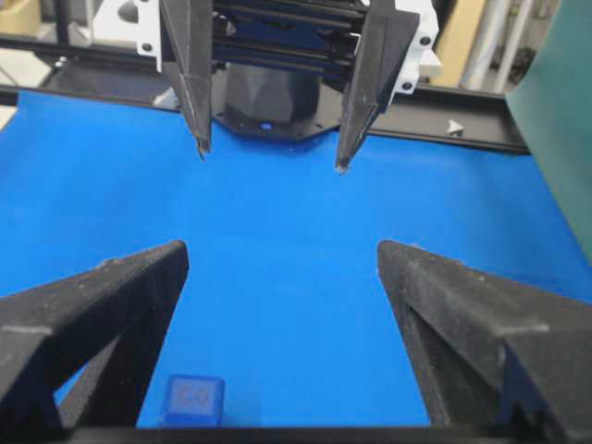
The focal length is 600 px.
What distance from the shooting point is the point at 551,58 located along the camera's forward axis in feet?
2.697

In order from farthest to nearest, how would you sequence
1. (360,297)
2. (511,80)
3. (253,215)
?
(511,80) → (253,215) → (360,297)

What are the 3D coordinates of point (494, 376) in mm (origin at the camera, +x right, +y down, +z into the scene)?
(31, 22, 91)

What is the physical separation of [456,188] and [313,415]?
37.9 centimetres

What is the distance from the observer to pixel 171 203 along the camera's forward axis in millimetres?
624

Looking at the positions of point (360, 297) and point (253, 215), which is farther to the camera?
point (253, 215)

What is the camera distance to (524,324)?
3.60 inches

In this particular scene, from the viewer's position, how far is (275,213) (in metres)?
0.636

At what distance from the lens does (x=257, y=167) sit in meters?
0.699

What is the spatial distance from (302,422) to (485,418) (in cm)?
35.3

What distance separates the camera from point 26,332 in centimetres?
8.7

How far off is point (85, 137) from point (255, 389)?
0.392 metres

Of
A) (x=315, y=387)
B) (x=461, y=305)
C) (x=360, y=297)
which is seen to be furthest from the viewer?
(x=360, y=297)

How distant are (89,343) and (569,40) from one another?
83.2 centimetres

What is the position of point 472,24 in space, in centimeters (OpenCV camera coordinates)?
(69.7, -79.4, 232.2)

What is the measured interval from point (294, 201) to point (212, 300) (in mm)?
176

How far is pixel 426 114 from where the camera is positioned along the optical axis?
868mm

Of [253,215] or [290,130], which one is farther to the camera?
[290,130]

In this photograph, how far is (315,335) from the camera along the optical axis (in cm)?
51.1

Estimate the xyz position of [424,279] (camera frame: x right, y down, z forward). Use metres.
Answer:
(0.028, 0.010, 0.126)

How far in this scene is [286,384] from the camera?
46.8 centimetres

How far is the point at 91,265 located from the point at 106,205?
0.292ft

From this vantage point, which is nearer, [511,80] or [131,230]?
[131,230]
